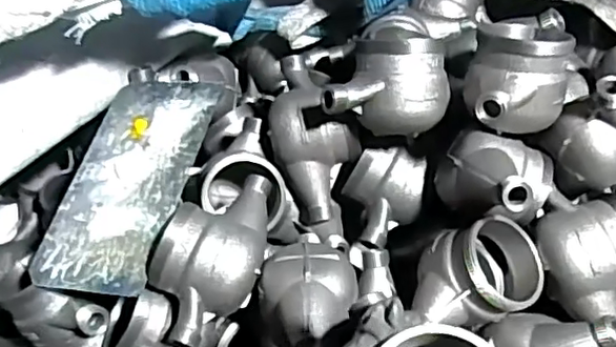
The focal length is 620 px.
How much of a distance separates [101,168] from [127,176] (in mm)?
33

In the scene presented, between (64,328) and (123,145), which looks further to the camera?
(123,145)

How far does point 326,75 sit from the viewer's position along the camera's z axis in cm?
71.3

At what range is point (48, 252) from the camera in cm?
55.4

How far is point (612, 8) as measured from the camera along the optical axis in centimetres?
74.0

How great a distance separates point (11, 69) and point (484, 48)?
0.427m

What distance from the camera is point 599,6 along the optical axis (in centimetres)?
74.3

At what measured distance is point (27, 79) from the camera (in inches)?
23.07

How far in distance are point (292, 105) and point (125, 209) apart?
0.180 metres

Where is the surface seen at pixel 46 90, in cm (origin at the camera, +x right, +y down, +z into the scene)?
(-25.2, -8.0, 59.9)

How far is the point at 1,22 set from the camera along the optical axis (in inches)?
18.11

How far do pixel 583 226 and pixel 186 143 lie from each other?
362 millimetres

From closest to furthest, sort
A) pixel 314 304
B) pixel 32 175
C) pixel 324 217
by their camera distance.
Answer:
pixel 314 304 → pixel 324 217 → pixel 32 175

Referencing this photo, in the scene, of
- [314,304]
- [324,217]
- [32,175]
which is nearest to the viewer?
[314,304]

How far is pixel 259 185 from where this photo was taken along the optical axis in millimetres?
570

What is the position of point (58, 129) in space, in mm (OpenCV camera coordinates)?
(-247, -43, 614)

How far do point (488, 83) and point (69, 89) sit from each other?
400 mm

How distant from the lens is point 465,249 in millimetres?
500

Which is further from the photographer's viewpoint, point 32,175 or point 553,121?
point 32,175

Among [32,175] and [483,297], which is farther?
[32,175]

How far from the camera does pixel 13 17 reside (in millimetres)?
461

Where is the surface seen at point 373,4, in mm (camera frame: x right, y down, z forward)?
(68, -175, 644)

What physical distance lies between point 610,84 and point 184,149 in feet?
1.236
